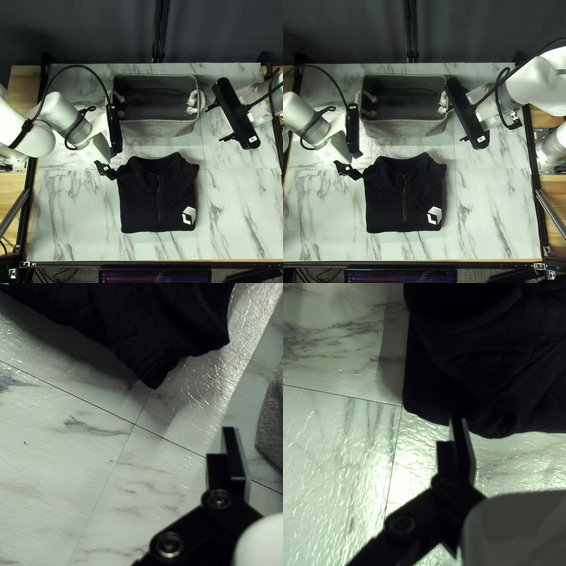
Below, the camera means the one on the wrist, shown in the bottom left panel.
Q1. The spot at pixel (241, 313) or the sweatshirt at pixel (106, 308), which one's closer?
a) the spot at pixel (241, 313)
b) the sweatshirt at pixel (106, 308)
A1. b

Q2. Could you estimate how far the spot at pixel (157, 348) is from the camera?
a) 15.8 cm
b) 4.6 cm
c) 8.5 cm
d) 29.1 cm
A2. d

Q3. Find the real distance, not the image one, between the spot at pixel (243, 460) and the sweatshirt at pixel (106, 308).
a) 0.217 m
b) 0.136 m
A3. a

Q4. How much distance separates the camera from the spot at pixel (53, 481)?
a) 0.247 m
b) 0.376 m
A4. b

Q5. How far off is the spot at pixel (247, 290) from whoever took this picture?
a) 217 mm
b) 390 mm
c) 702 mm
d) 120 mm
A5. b

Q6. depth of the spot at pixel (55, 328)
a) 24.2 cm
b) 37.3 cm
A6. b

